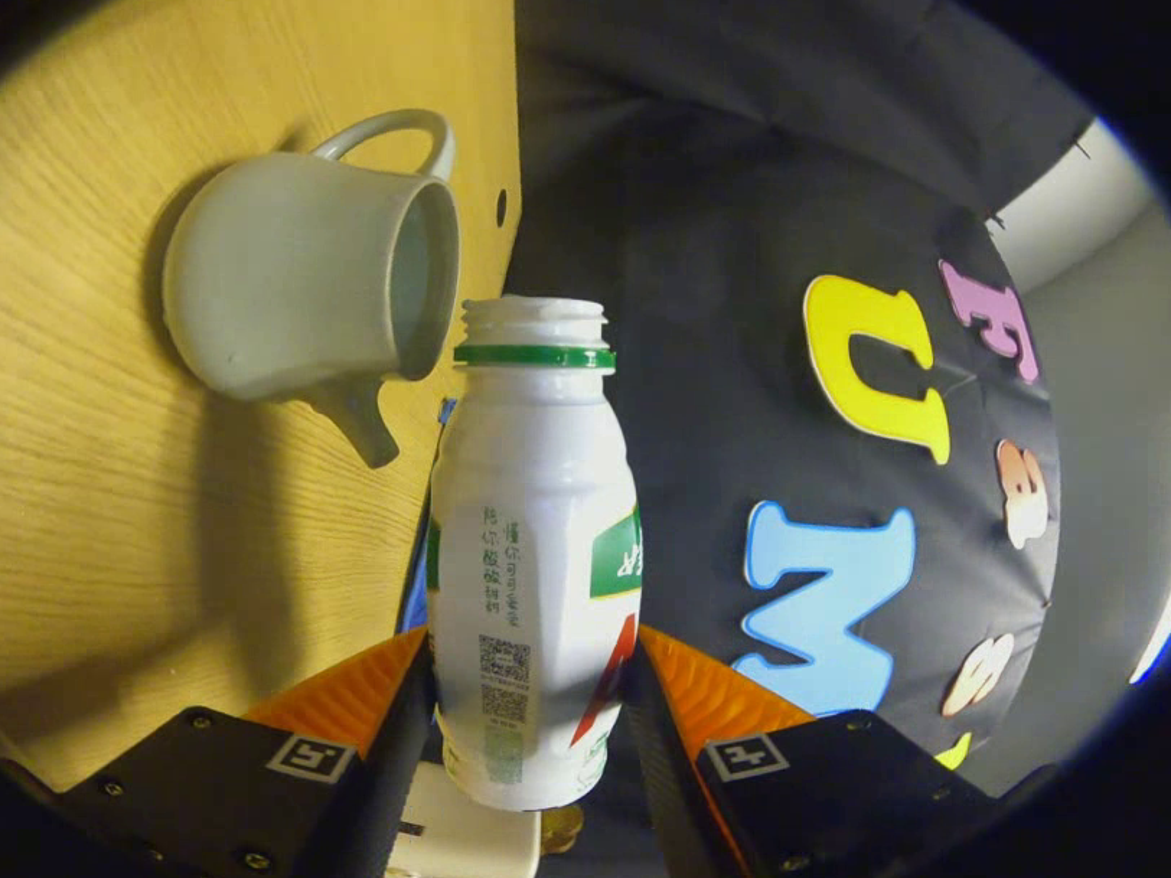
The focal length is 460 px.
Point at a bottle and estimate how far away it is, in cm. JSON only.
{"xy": [534, 521], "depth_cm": 9.0}
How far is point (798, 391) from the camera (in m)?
0.55
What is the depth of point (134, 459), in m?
0.10
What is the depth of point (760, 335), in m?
0.58
